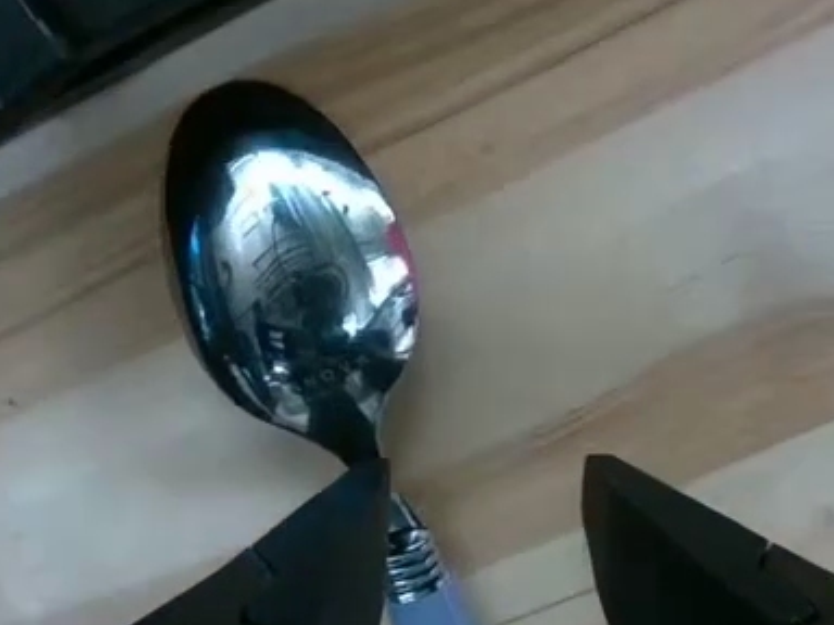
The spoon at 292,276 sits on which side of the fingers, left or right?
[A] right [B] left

B

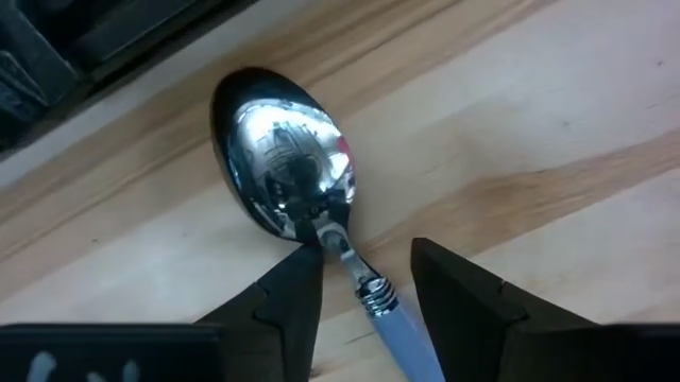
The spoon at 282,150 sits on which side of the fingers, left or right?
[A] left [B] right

A

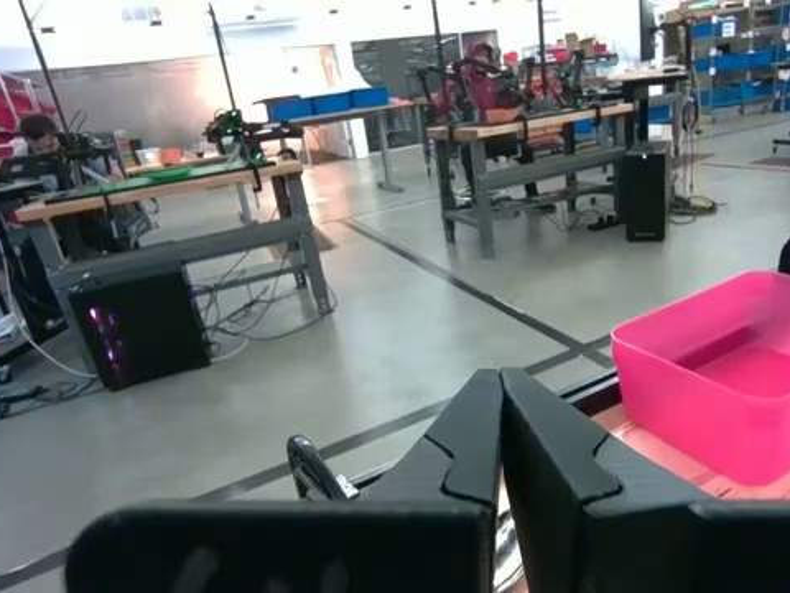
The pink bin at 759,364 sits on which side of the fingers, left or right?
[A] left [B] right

B

